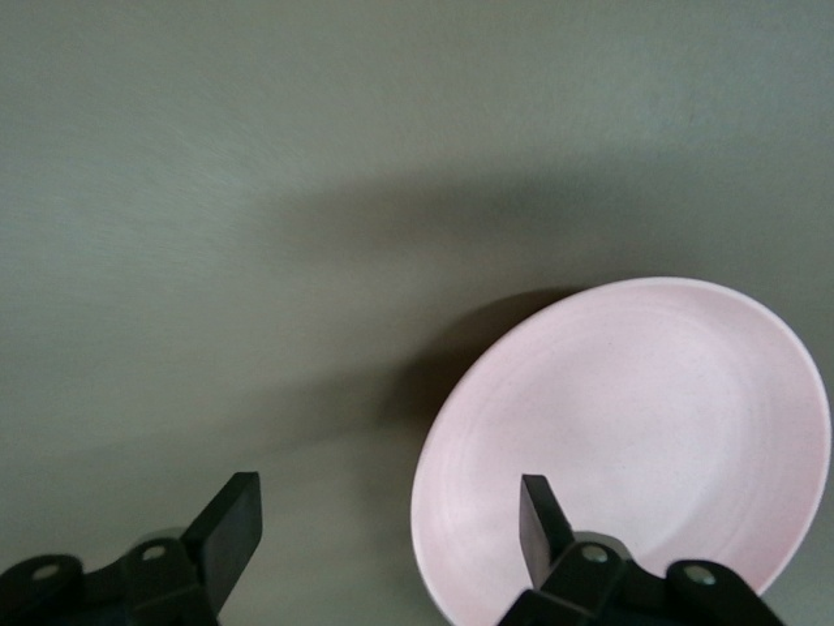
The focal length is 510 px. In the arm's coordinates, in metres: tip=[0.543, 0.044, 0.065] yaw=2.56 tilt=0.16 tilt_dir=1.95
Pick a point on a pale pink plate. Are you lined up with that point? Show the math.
Pale pink plate: pixel (624, 436)
Where the gripper would land: (377, 426)
Error right in the picture ~ 0.119 m
Error up in the picture ~ -0.012 m
Picture right, in the arm's axes = (cos(yaw), sin(yaw)) = (cos(2.56), sin(2.56)) = (-0.836, 0.549)
Picture up, in the arm's axes = (-sin(yaw), cos(yaw)) = (-0.549, -0.836)
Move = error right * picture right + error up * picture up = 0.119 * (-0.836, 0.549) + (-0.012) * (-0.549, -0.836) = (-0.093, 0.075) m
New position = tip + move = (0.543, 0.044) + (-0.093, 0.075) = (0.450, 0.119) m
Length of the move = sqrt((-0.093)**2 + 0.075**2) = 0.119 m
Lined up (within 0.02 m)? 0.119 >= 0.02, so no
